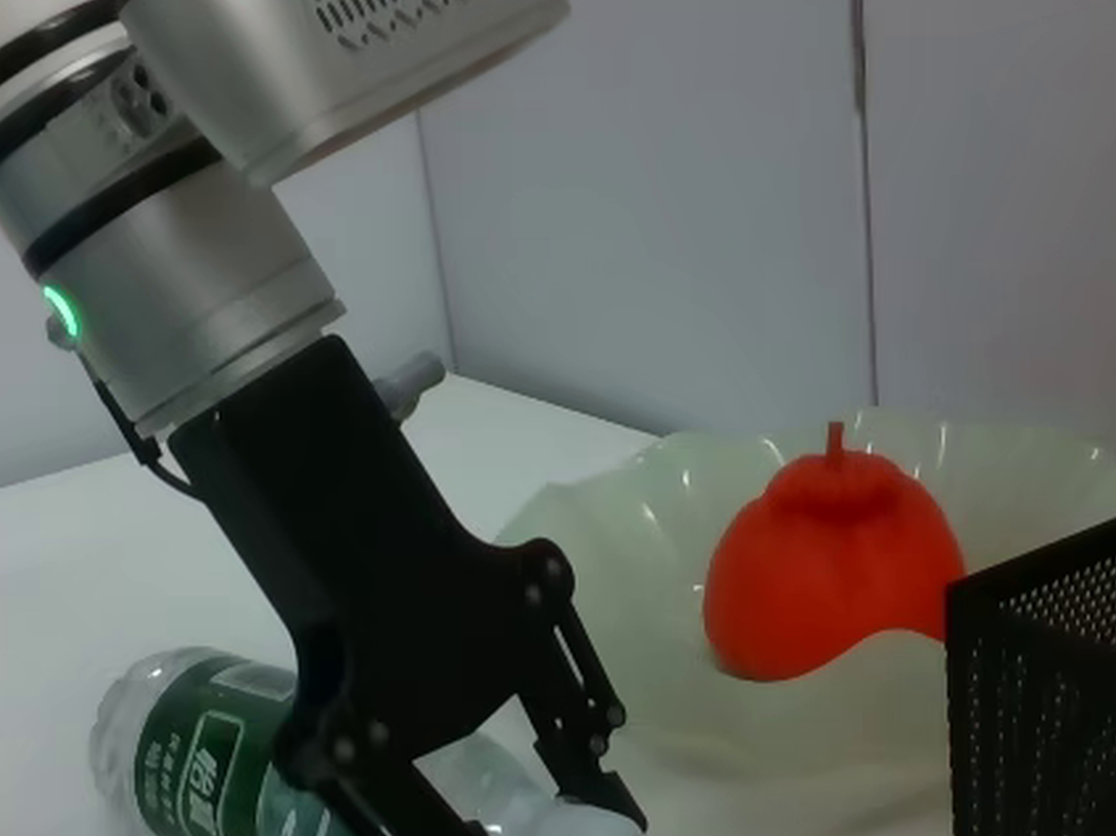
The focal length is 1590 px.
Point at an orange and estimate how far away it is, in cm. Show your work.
Location: (829, 563)
Edge pixels: (708, 578), (945, 516)
Apparent size = sqrt((945 - 708)^2 + (578 - 516)^2) = 245 px
Actual size: about 8.0 cm
Distance = focal length * actual size / apparent size = 1590 * 8.0 / 245 = 51.9 cm
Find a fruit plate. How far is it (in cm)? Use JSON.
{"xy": [1043, 486], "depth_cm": 55.7}
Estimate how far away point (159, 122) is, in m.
0.323
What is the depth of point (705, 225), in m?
0.740
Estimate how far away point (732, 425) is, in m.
0.769
